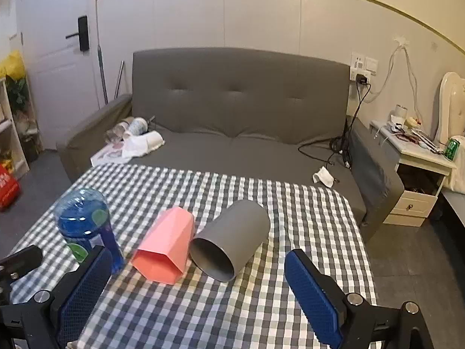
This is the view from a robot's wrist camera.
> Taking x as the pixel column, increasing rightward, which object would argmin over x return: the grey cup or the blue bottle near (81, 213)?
the blue bottle
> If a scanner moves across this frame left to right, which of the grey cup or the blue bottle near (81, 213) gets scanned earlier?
the blue bottle
